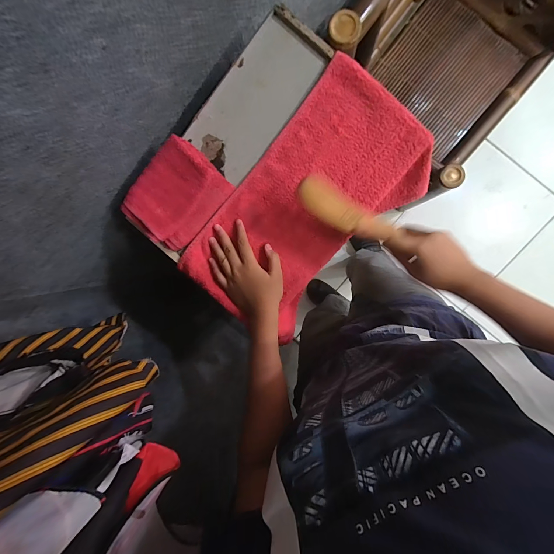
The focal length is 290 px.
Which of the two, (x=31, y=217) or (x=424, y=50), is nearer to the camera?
(x=31, y=217)

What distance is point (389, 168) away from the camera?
1.436 feet

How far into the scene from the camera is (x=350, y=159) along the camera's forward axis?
44.3 centimetres

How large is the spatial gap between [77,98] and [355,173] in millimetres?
363

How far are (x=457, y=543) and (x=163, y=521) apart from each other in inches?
14.34

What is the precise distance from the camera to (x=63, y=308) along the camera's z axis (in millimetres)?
554

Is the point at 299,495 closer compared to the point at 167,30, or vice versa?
the point at 299,495

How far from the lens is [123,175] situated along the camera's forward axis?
0.480 metres

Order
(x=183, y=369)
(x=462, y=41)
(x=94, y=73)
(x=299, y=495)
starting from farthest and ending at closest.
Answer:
1. (x=462, y=41)
2. (x=183, y=369)
3. (x=94, y=73)
4. (x=299, y=495)

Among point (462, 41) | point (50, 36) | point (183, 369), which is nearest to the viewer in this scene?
point (50, 36)

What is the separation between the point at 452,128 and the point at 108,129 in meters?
1.022

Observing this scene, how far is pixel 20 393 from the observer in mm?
321

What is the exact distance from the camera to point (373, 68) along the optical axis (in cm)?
95.2

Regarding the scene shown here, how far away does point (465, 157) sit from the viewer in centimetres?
91.0

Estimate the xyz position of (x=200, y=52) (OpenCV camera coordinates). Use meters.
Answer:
(-0.113, -0.332, 0.445)

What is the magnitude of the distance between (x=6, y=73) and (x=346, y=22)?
645mm

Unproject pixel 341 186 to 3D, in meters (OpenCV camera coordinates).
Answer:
(0.100, -0.137, 0.449)

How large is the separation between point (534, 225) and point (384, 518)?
150.1 cm

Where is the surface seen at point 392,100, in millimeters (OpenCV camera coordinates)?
(166, -250, 421)

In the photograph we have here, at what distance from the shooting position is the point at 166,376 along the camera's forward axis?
59.6 cm

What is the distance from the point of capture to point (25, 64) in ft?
0.919

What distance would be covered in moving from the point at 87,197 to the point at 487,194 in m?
1.526

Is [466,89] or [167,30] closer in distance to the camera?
[167,30]
